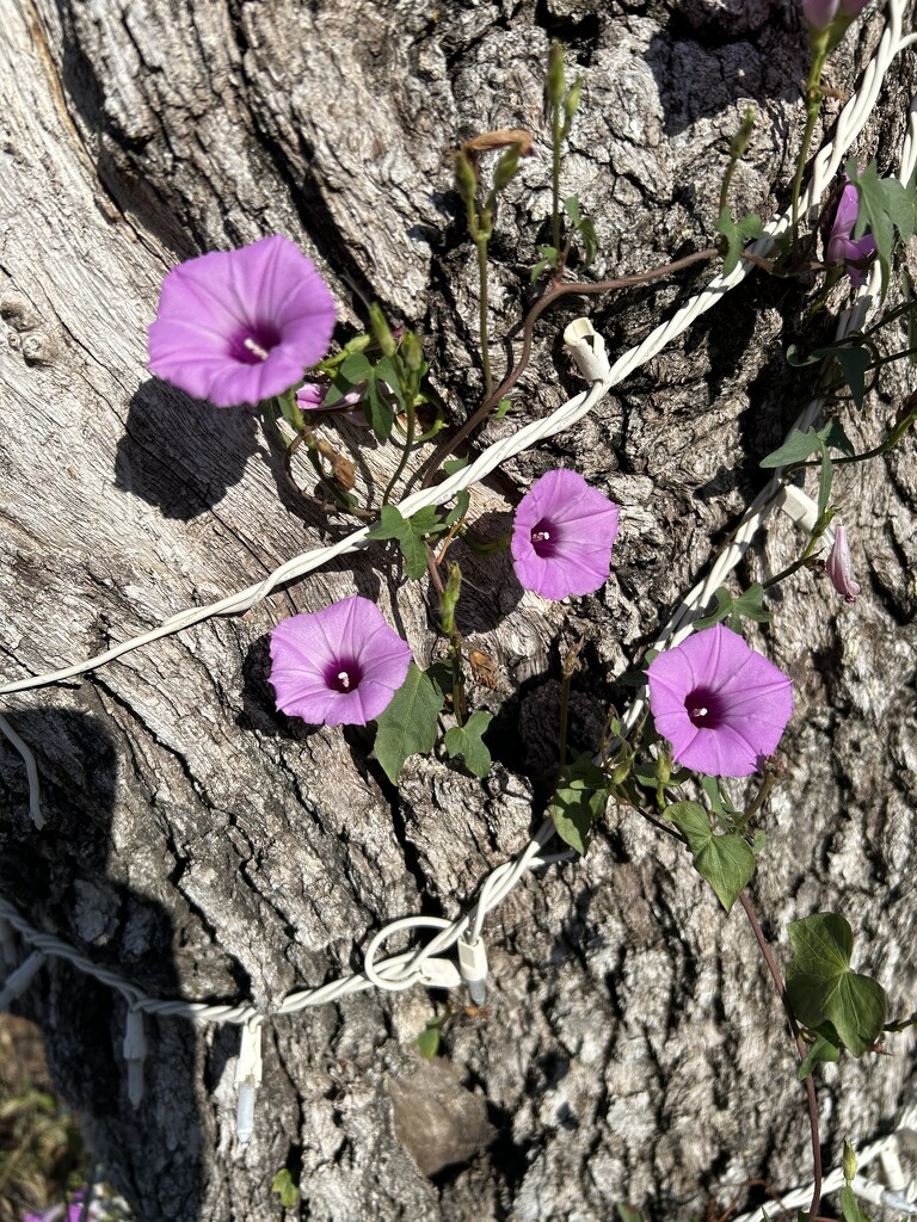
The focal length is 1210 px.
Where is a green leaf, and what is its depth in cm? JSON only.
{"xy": [832, 982], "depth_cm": 36.9}
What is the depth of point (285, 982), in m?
0.419
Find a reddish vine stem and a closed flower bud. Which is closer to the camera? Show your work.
Reddish vine stem: at (528, 339), depth ~ 32.7 cm
Closed flower bud: at (843, 567), depth ~ 36.5 cm
Depths: 32.7 < 36.5
Closer: reddish vine stem
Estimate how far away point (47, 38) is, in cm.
30.9
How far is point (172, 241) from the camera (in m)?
0.328
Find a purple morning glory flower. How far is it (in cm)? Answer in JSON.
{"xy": [242, 321], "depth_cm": 31.5}
